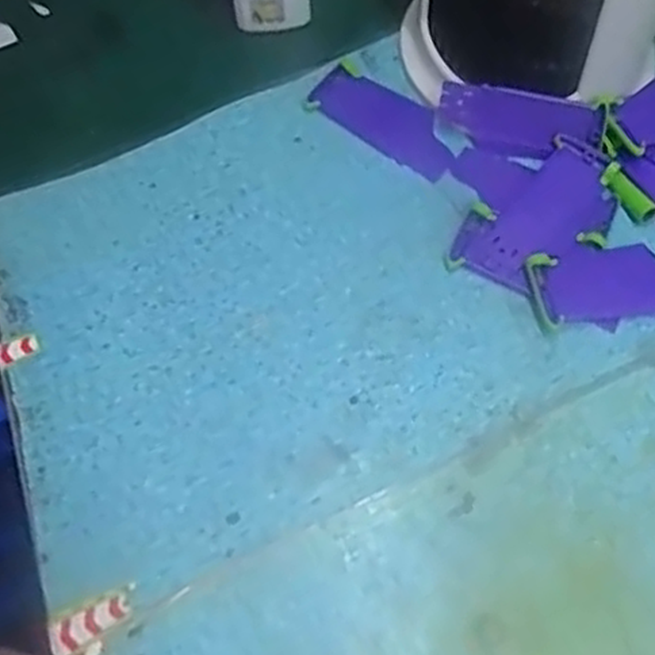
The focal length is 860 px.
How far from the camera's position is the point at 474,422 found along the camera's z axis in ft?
1.267

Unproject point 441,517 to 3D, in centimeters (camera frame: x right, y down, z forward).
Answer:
(4.9, 7.7, 36.9)

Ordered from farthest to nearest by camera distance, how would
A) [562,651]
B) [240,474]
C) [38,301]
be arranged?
1. [38,301]
2. [240,474]
3. [562,651]

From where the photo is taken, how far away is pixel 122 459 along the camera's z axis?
1.272 ft

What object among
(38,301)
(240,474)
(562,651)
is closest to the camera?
(562,651)

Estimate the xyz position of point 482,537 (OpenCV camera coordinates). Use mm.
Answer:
(65, 85, 364)

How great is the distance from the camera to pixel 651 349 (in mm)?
397

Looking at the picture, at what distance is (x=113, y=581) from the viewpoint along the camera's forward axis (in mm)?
364

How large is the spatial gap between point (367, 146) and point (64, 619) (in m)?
0.258

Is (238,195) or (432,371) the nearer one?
(432,371)

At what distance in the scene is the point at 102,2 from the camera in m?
0.515

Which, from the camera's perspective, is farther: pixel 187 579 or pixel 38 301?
pixel 38 301

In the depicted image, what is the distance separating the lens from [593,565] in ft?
1.175

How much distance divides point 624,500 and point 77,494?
228 millimetres

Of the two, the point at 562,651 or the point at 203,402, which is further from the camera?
the point at 203,402

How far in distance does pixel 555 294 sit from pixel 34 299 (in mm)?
246

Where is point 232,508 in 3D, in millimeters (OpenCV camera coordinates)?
(-37, 72, 374)

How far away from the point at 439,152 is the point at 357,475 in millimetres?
182

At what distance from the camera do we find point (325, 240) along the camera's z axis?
0.433 metres

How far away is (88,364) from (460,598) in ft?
0.626

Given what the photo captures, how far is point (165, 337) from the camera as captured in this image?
1.347 ft

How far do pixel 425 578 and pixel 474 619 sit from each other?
24mm

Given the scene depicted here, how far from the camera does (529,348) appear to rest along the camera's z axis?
0.401 m
